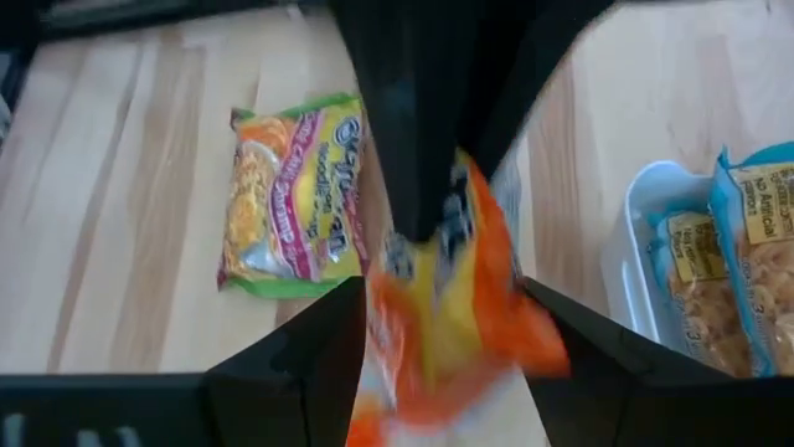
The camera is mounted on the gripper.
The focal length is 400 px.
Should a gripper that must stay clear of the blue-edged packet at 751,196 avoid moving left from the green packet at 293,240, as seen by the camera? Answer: no
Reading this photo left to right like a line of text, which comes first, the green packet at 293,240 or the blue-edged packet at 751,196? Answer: the green packet
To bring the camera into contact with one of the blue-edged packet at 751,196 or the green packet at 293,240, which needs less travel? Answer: the blue-edged packet
